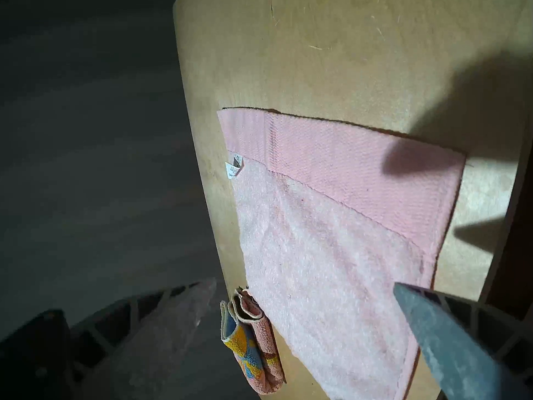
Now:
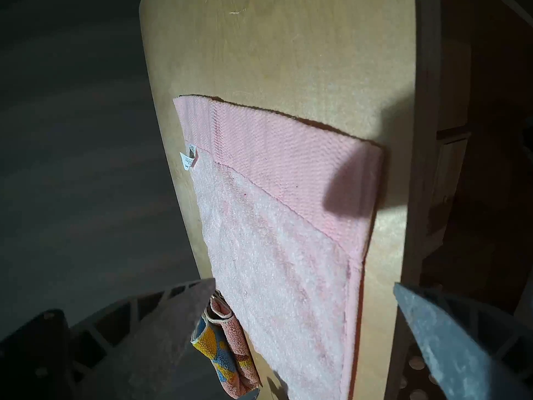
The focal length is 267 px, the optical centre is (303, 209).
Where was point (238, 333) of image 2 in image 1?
[268, 333]
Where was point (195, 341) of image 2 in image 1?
[226, 339]
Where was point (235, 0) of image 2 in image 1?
[318, 34]
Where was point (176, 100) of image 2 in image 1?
[221, 112]
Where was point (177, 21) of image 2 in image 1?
[231, 33]
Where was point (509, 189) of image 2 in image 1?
[527, 200]
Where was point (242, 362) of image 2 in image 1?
[269, 359]
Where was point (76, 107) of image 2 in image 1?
[97, 99]
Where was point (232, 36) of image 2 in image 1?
[309, 69]
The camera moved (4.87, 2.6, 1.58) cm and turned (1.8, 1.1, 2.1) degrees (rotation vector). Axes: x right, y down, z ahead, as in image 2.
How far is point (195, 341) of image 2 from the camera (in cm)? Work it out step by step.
In image 1: (226, 339)
Lens distortion: too large to triangulate
Depth ≈ 44.2 cm
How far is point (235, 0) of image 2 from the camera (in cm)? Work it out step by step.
In image 1: (318, 34)
Lens distortion: too large to triangulate
Depth ≈ 16.4 cm
